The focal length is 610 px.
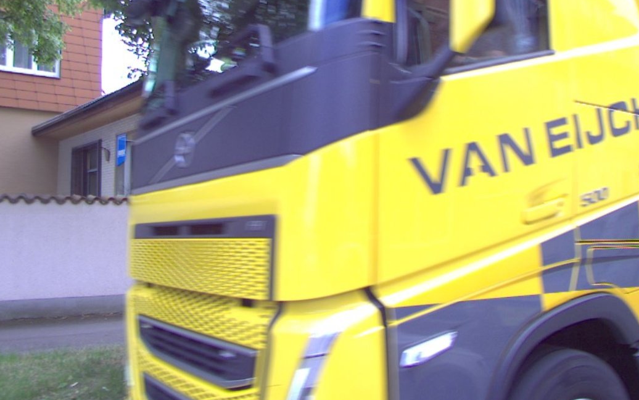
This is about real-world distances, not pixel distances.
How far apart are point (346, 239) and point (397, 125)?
0.52 m

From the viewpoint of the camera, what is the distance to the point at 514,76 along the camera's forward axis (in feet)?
8.03

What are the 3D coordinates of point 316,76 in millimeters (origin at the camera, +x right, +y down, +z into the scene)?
(-16, -575, 2961)

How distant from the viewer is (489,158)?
2526mm

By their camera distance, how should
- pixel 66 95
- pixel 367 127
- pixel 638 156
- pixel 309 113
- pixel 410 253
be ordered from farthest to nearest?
pixel 66 95 > pixel 638 156 > pixel 309 113 > pixel 367 127 > pixel 410 253

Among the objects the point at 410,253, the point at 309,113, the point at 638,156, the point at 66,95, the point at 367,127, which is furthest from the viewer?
the point at 66,95

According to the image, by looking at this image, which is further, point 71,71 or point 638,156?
point 71,71

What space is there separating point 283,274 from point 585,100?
161 centimetres

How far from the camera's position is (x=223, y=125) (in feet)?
12.2

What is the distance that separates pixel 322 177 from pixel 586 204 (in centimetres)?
121

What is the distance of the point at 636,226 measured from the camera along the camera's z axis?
9.99 ft

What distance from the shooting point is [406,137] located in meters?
2.45

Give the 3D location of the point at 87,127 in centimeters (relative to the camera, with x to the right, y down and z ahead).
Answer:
(-646, -194, 1652)

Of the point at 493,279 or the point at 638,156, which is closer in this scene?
the point at 493,279

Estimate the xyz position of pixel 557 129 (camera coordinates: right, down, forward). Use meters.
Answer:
(1.04, -0.30, 2.76)

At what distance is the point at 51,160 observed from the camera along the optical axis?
17.5 metres

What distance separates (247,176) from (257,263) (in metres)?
0.47

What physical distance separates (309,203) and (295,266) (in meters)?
0.31

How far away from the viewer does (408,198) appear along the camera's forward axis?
8.05 ft

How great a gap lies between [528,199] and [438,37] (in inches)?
30.0

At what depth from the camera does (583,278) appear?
9.37 feet

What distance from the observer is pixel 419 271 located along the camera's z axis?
2.41 metres

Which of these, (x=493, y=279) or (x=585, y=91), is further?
(x=585, y=91)
